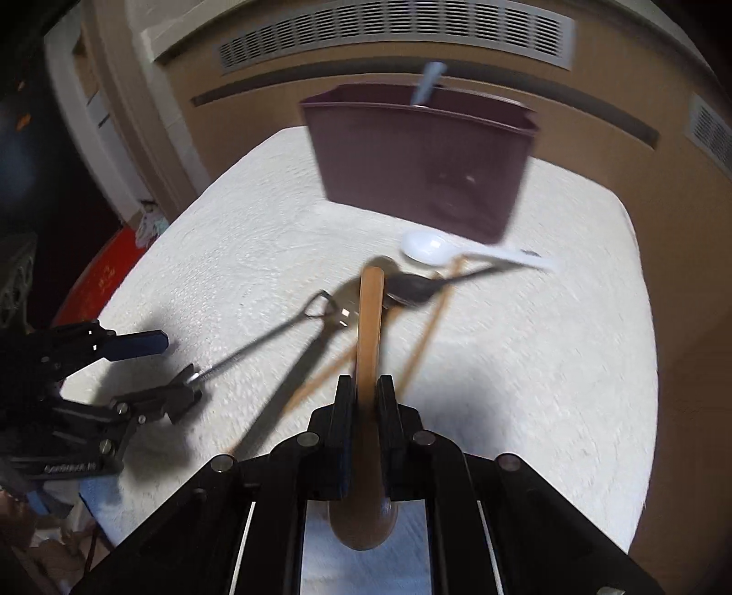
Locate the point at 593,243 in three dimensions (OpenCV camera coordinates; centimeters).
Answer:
(22.1, -6.5, 19.9)

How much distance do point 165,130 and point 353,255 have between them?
0.65m

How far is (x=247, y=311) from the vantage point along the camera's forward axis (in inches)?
7.74

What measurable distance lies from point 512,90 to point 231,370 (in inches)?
16.69

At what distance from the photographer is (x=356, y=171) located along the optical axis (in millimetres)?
212

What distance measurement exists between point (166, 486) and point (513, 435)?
221 millimetres

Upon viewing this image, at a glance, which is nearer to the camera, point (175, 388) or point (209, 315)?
point (175, 388)

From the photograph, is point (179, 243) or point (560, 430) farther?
point (179, 243)

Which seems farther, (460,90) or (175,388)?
(460,90)

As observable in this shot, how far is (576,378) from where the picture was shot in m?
0.14

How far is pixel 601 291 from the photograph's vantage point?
0.17m

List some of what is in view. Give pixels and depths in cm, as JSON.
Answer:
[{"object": "wooden spoon", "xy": [368, 347], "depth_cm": 13.8}]

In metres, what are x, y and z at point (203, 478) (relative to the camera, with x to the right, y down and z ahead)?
(-0.043, 0.045, 0.057)

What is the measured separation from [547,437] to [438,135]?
0.646ft

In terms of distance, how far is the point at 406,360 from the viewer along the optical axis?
6.43 inches

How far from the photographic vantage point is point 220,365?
17.4 centimetres

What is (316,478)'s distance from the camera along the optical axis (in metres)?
0.07

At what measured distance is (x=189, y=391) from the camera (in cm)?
14.1
